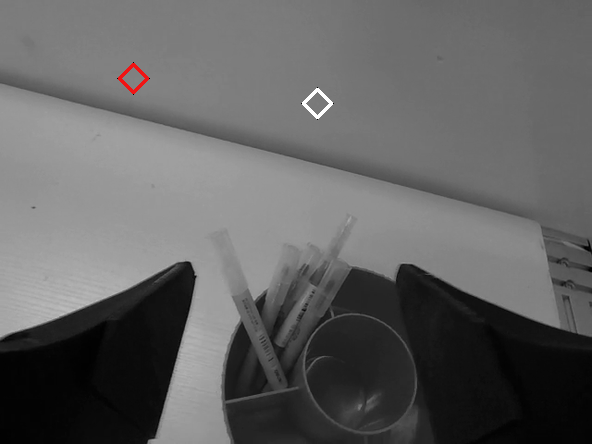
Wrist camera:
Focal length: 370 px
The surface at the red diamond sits 403 mm from the camera.
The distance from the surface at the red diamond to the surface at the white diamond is 208 mm.
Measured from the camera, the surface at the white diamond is 377 mm away.
